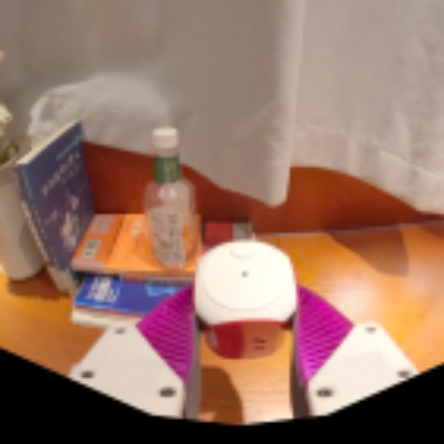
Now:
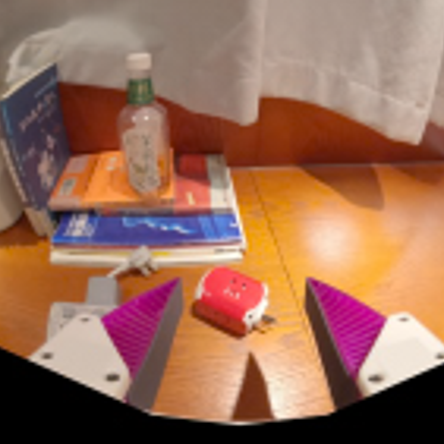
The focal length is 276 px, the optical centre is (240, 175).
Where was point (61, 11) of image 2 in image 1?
[83, 65]
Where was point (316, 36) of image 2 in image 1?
[347, 102]
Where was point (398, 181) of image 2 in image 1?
[424, 242]
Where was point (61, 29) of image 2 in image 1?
[84, 86]
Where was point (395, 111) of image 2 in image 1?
[425, 184]
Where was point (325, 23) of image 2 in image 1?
[357, 89]
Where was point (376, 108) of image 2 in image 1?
[406, 180]
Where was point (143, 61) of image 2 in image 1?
[169, 138]
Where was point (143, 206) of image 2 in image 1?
[167, 276]
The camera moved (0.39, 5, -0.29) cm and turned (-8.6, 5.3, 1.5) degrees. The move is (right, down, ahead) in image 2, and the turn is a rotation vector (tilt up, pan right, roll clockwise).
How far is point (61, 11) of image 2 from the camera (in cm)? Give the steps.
In image 1: (83, 65)
Lens distortion: too large to triangulate
Estimated depth ≈ 33.4 cm
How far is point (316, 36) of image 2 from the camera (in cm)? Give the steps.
In image 1: (347, 102)
Lens distortion: too large to triangulate
Estimated depth ≈ 40.9 cm
